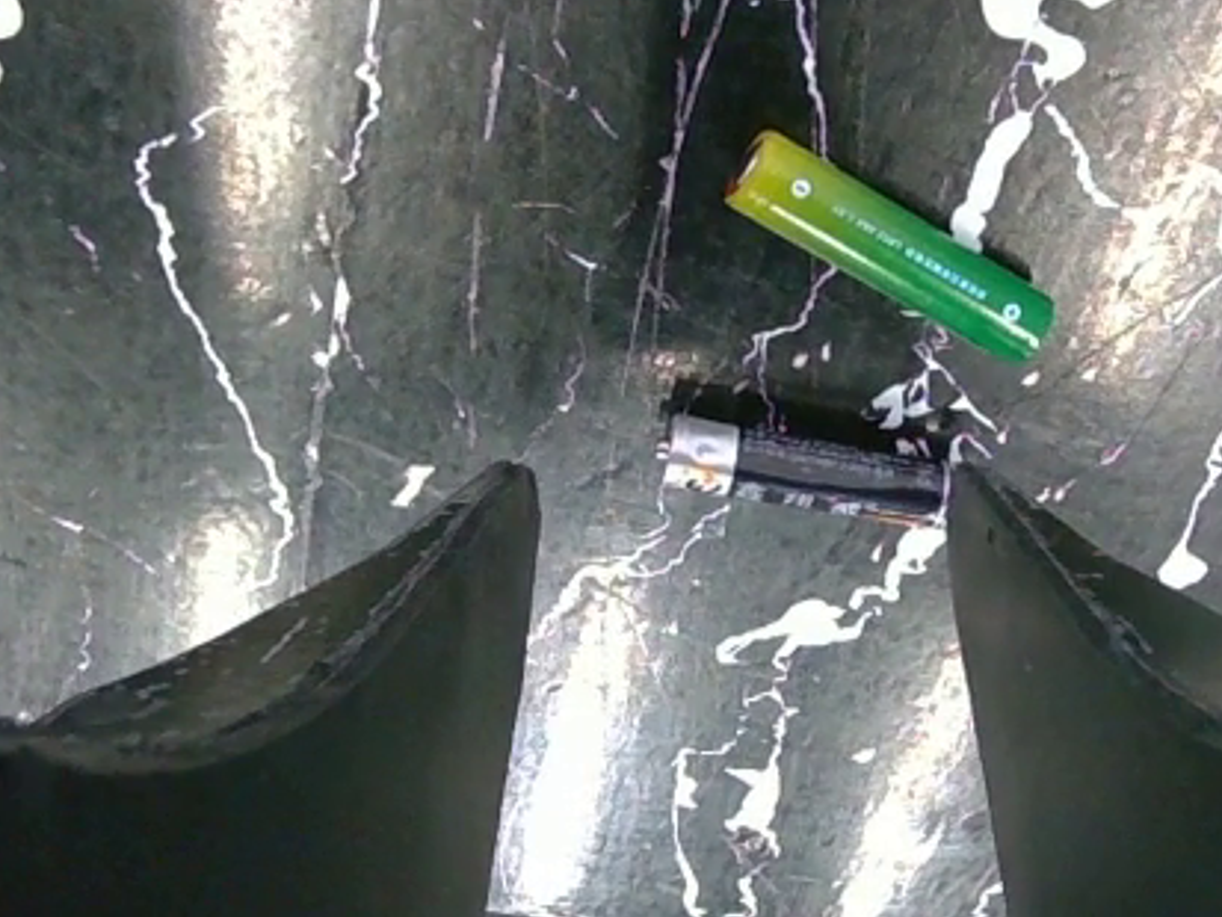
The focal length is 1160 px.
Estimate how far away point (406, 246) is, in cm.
14.7
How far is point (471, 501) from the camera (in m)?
0.13
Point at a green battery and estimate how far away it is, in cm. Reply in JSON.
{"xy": [889, 241], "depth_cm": 13.9}
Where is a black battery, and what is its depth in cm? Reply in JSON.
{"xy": [809, 462], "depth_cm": 16.1}
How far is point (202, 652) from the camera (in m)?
0.09
